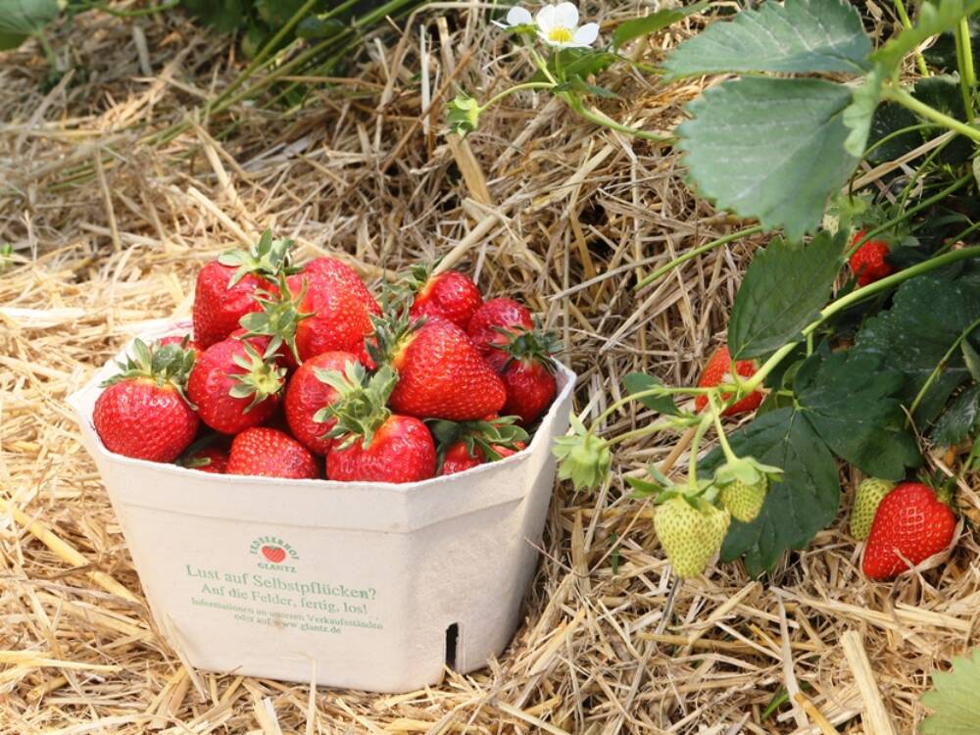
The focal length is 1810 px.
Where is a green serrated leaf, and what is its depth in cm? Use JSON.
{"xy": [769, 149], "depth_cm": 58.8}
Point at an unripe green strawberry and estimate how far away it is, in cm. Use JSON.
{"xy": [690, 533], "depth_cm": 62.3}
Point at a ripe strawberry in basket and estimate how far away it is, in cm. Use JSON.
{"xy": [436, 369], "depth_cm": 69.8}
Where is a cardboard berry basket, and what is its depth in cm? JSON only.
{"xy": [335, 562], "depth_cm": 71.4}
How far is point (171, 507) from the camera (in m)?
0.713
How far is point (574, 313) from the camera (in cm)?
83.2
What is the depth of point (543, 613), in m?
0.766
